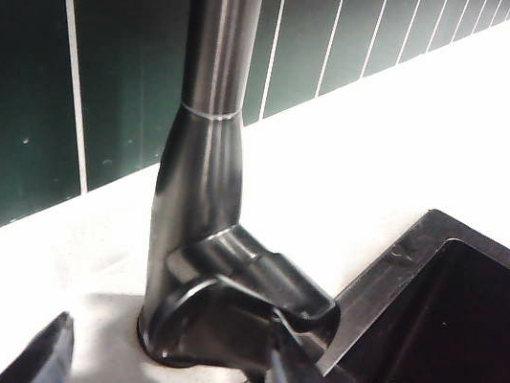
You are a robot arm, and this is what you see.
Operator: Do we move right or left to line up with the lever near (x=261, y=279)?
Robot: Looks like right.
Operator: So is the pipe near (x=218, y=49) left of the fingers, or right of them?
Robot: From what I can see, right.
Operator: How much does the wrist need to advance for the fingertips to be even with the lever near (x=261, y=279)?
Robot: 6.0 centimetres ahead.
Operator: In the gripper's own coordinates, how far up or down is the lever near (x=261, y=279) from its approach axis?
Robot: Move 4.5 centimetres down.
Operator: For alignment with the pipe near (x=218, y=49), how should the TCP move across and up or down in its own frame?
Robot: Go 1.1 centimetres right and 3.8 centimetres up.
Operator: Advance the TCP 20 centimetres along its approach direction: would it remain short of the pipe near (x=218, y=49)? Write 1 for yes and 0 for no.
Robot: 0
